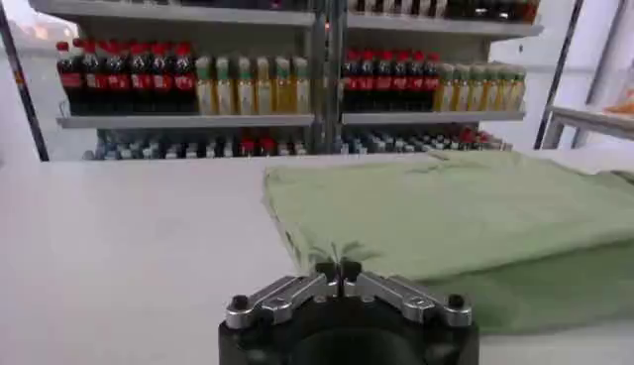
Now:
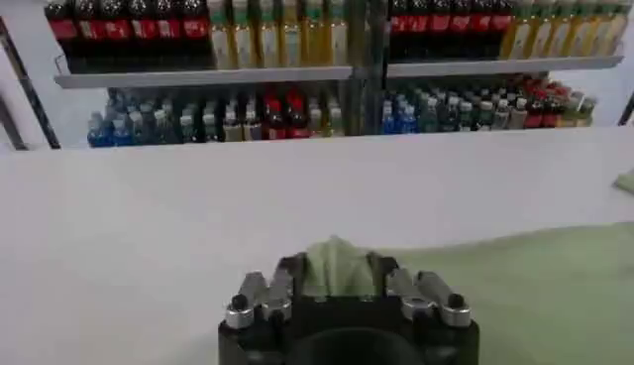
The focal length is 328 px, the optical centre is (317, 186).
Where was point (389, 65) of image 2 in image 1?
[344, 114]
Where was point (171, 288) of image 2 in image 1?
[189, 219]
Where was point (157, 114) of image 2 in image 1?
[144, 151]
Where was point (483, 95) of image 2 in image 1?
[425, 140]
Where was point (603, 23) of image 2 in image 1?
[508, 87]
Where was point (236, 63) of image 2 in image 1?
[217, 111]
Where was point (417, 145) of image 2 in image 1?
[348, 159]
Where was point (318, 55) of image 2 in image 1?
[286, 105]
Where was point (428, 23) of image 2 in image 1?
[374, 83]
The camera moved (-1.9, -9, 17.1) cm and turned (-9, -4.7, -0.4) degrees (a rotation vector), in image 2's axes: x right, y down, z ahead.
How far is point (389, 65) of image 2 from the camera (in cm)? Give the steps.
In image 1: (344, 114)
Lens distortion: small
Corrected for the turn = (344, 114) rotated by (9, 4.7, 0.4) degrees = (374, 57)
Shift in x = 374 - 389 = -15 px
Pixels from centre = 374 - 317 = 57 px
Depth = (focal length * move right - pixels from centre * move ahead) / shift = (328 * (-1.9) - 57 * 17.1) / (-15) = (-623.2 - 974.7) / (-15) = -1597.9 / (-15) = 106.5 cm
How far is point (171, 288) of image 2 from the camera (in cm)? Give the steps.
In image 1: (189, 219)
Lens distortion: small
Corrected for the turn = (189, 219) rotated by (9, 4.7, 0.4) degrees = (219, 166)
Shift in y = 166 - 288 = -122 px
Pixels from centre = 166 - 186 = -20 px
Depth = (focal length * move down - pixels from centre * move ahead) / shift = (328 * (-9) - (-20) * 17.1) / (-122) = (-2952 - (-342)) / (-122) = -2610 / (-122) = 21.4 cm
